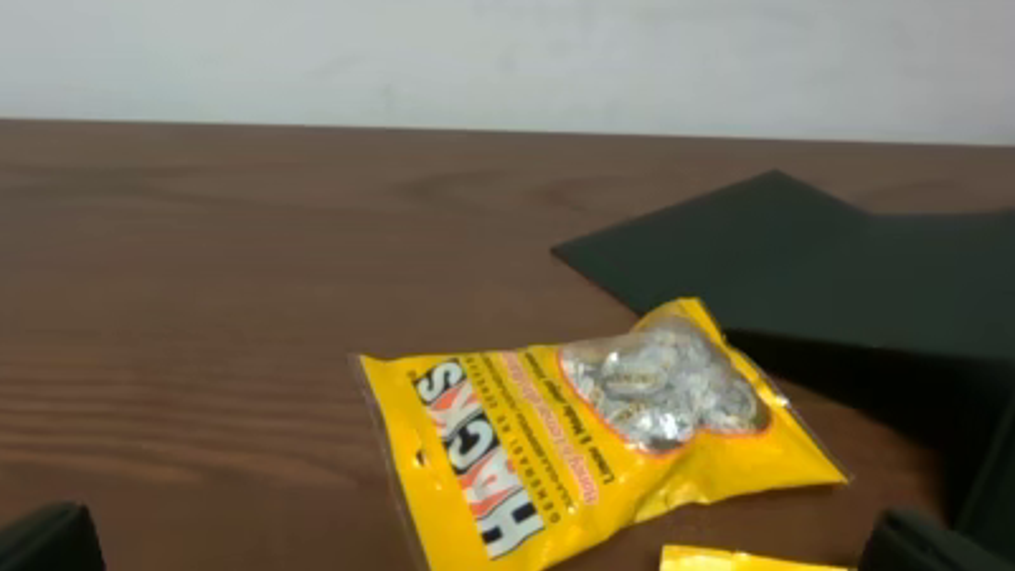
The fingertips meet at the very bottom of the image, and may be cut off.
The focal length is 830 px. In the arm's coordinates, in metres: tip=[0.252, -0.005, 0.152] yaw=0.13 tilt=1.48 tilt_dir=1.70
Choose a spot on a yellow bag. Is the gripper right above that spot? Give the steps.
Yellow bag: at (554, 437)
Going straight down, the gripper lands: below the image
Error right in the image ≈ 0.034 m
Error up in the image ≈ 0.160 m
Image right, in the arm's axes = (cos(yaw), sin(yaw)) = (cos(0.13), sin(0.13)) = (0.992, 0.130)
Image up, in the arm's axes = (-sin(yaw), cos(yaw)) = (-0.130, 0.992)
Move = error right × image right + error up × image up = 0.034 × (0.992, 0.130) + 0.160 × (-0.130, 0.992) = (0.013, 0.163) m
Goal = tip + move = (0.252, -0.005) + (0.013, 0.163) = (0.265, 0.158) m
Distance to move = √(0.013² + 0.163²) = 0.164 m
Lined up (within 0.02 m)? 0.164 ≥ 0.02, so no
